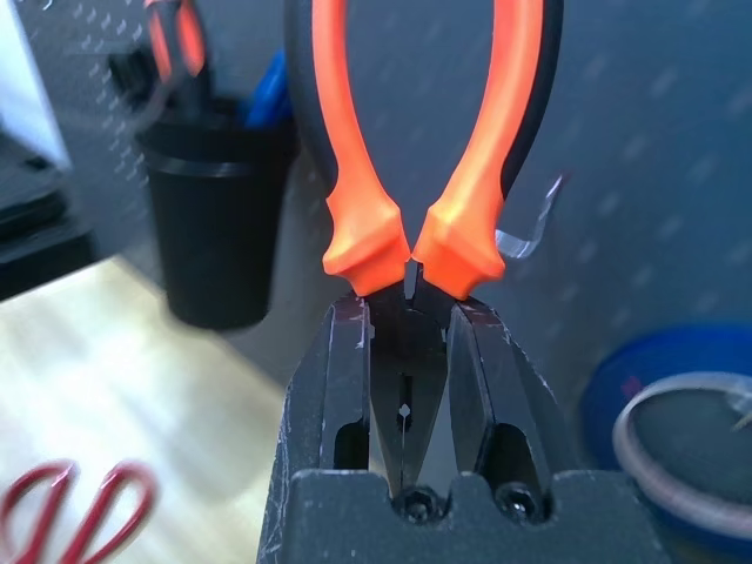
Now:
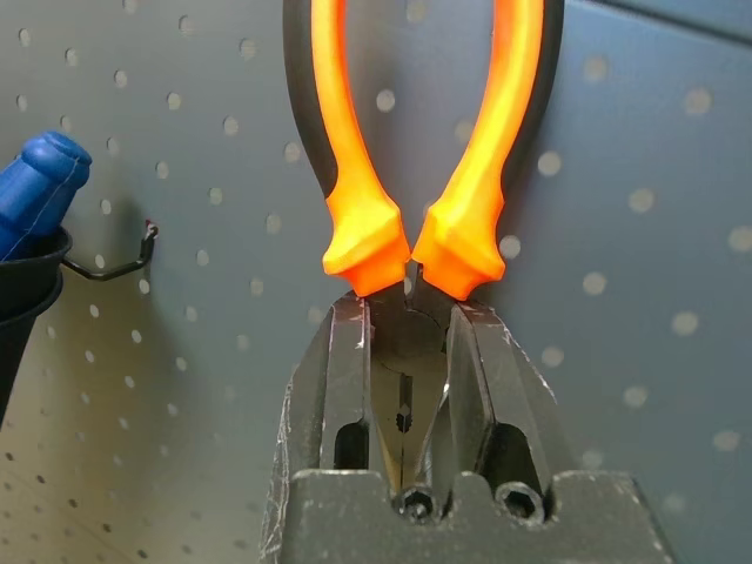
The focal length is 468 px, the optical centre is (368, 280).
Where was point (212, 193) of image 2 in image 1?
[367, 79]
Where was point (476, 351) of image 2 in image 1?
on the gripper
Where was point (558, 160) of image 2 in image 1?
[608, 0]
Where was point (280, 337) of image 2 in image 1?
[422, 177]
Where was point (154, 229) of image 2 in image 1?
hidden
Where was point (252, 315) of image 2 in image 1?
[402, 164]
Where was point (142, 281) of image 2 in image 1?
hidden
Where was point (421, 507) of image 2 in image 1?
on the gripper
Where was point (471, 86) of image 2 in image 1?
out of view
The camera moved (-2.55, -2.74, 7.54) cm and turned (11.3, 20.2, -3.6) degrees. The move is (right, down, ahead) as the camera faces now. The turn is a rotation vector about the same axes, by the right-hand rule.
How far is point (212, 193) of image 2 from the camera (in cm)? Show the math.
Same point in image 1: (367, 79)
Lens distortion: small
With the camera's turn undone = (367, 79) rotated by (-11.3, -20.2, 3.6) degrees = (210, 168)
Shift in y = 168 − 193 = -25 px
Pixels from centre = 168 − 280 = -112 px
Depth = (focal length × move down − pixels from centre × move ahead) ÷ shift = (468 × (-2.74) − (-112) × 7.54) ÷ (-25) = (-1282.32 − (-844.48)) ÷ (-25) = -437.84 ÷ (-25) = 17.5 cm
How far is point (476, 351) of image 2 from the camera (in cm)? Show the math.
Same point in image 1: it moves with the camera, so can't triangulate
Estimated depth ≈ 9.4 cm
